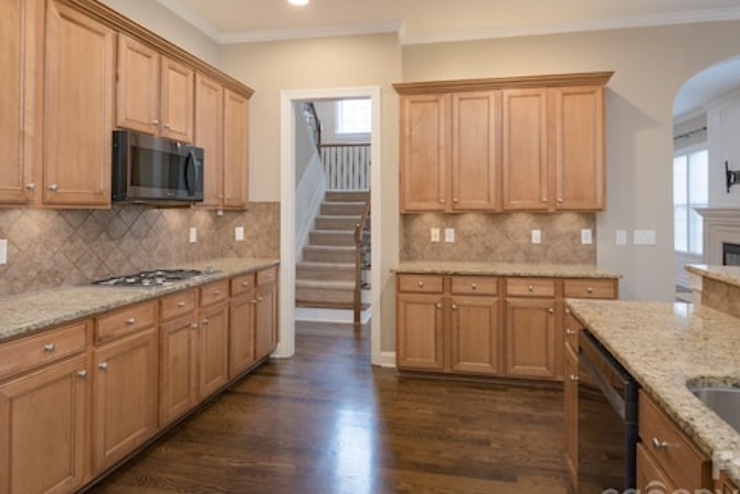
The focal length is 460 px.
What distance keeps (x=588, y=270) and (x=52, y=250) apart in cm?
387

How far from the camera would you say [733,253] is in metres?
6.22

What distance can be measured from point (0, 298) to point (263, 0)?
9.28ft

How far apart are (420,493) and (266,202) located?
294 cm

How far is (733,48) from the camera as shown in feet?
12.5

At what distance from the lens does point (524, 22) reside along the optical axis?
4036 millimetres

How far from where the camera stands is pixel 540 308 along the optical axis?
3.76 metres

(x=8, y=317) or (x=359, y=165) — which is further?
(x=359, y=165)

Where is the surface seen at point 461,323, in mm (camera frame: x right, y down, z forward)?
(783, 644, 3935)

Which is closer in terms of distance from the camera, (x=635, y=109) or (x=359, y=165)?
(x=635, y=109)

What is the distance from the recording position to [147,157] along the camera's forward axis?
9.68 ft

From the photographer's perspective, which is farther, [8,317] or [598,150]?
[598,150]

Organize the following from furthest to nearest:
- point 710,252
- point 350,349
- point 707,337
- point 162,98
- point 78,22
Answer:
1. point 710,252
2. point 350,349
3. point 162,98
4. point 78,22
5. point 707,337

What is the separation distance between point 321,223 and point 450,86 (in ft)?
13.3

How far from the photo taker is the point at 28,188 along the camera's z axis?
226 centimetres

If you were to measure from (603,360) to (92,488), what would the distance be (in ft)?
8.39

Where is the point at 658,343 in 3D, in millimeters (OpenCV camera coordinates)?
(1060, 351, 1686)

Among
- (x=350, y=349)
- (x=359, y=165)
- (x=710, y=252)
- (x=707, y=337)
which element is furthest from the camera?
(x=359, y=165)

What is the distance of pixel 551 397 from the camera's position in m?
3.67

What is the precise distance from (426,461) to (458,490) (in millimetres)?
301

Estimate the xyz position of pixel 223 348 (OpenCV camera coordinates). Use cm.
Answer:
(-111, 76, 358)

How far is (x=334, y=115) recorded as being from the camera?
31.9 feet

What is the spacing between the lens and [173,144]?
320 centimetres
